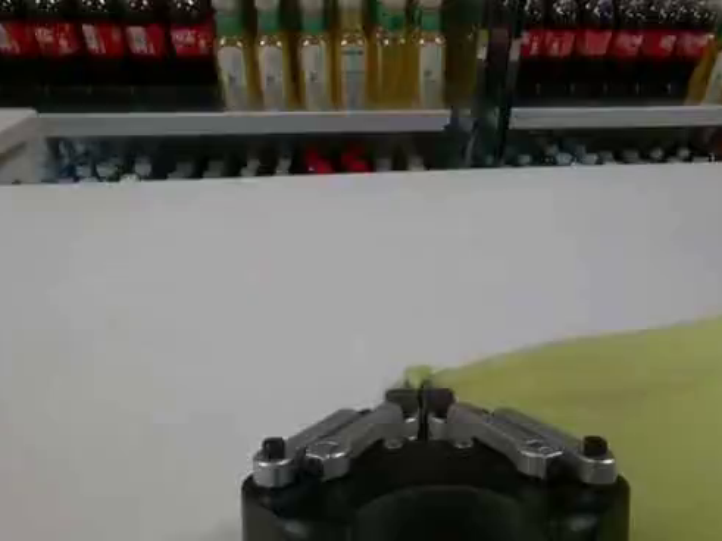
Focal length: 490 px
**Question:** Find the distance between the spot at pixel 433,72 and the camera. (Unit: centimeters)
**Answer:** The depth is 92.9 cm.

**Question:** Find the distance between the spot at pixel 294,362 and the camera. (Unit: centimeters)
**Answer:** The depth is 24.8 cm.

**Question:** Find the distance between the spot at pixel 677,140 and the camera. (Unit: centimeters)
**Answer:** The depth is 122.2 cm.

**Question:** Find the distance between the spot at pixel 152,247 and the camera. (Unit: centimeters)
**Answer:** The depth is 34.9 cm.

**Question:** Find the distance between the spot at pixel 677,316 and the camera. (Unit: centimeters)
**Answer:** The depth is 27.9 cm.

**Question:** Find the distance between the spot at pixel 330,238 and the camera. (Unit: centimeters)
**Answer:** The depth is 36.0 cm.

